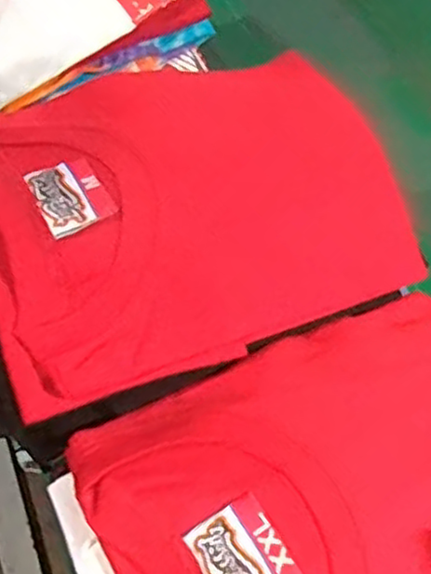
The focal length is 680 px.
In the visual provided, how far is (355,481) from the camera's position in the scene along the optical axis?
1.140 ft

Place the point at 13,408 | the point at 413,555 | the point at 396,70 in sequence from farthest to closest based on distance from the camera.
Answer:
the point at 396,70
the point at 13,408
the point at 413,555

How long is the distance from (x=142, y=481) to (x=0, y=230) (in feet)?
0.534

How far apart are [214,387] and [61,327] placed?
9.4cm

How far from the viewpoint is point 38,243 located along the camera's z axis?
38.1 cm

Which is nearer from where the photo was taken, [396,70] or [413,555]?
[413,555]

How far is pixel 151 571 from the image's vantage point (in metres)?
0.336

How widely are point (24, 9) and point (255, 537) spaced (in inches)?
17.90

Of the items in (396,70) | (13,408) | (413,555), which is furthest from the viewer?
(396,70)

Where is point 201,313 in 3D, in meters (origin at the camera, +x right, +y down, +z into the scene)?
(-0.008, 0.014, 0.396)

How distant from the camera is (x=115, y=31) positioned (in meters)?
0.579

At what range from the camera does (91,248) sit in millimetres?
386

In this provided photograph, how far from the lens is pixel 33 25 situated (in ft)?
1.831

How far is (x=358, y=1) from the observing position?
0.934 m

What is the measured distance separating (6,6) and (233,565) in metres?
0.466

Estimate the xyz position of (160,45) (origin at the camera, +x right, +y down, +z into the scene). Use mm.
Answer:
(-51, -223, 608)

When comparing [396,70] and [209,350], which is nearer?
[209,350]

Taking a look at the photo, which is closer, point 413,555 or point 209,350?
point 413,555

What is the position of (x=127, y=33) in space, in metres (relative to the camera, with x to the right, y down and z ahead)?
(-0.078, -0.224, 0.584)

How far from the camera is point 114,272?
389 mm

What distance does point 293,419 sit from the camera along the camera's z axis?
0.370m

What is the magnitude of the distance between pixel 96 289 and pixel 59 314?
0.081 feet

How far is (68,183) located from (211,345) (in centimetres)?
12.5
